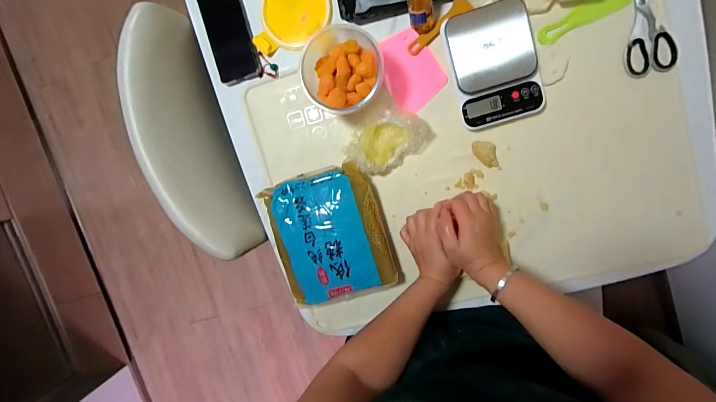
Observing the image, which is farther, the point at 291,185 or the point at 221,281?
the point at 221,281

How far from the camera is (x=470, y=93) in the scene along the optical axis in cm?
54.3

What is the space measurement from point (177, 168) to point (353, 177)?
32.1 cm

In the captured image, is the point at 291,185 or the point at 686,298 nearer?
the point at 291,185

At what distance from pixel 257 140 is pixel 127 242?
1.205 m

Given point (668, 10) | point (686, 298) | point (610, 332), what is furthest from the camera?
point (686, 298)

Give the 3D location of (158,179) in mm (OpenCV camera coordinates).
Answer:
(-345, -37, 586)

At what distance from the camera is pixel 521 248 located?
589mm

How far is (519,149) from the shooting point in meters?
0.572

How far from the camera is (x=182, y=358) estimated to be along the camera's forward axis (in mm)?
1505

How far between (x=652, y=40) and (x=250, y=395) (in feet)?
5.834

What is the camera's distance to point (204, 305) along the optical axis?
1.489 metres

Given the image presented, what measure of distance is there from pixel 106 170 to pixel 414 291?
1484mm

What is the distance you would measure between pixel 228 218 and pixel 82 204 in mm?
1249

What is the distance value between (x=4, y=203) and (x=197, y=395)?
3.805 ft

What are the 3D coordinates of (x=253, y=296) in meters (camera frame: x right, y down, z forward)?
(-0.442, 0.405, 1.441)

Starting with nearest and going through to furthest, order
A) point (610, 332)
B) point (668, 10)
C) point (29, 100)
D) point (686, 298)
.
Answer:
point (610, 332) < point (668, 10) < point (686, 298) < point (29, 100)

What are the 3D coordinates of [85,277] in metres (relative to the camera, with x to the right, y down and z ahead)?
(-1.173, 0.328, 1.462)

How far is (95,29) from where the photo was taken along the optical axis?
1.283 meters

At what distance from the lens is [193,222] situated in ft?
1.937

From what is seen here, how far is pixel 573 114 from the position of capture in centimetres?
55.4

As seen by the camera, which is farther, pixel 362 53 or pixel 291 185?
pixel 291 185

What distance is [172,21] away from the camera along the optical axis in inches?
22.84
